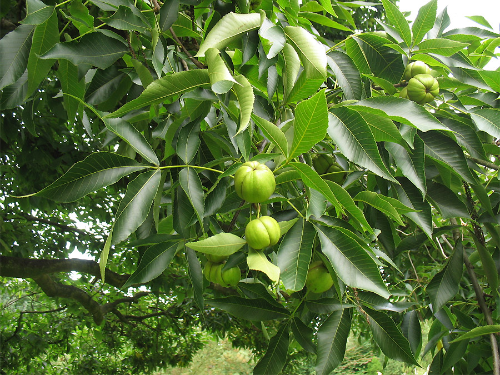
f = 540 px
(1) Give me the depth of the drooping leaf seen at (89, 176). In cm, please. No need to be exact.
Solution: ~55 cm
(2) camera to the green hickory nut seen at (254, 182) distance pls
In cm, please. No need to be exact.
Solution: ~53 cm
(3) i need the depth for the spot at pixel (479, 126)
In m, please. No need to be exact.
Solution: ~0.68 m
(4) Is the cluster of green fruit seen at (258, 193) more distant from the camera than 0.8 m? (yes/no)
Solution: No
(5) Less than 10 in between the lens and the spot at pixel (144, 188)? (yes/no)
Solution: No
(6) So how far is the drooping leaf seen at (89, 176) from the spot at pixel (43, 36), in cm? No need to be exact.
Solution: ~17 cm
